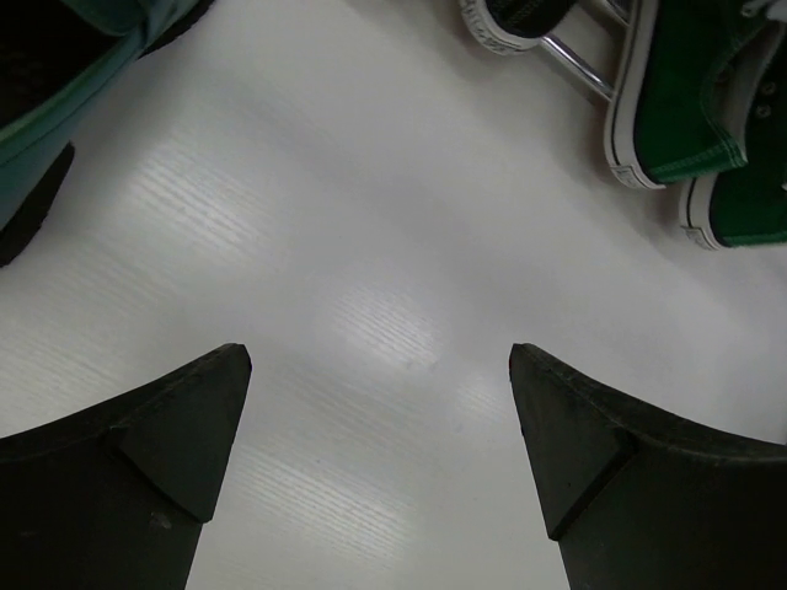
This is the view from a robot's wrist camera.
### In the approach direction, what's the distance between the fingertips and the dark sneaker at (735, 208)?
0.178 meters.

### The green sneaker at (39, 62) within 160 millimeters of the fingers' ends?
Nope.

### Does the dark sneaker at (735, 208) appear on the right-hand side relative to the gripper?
Yep.

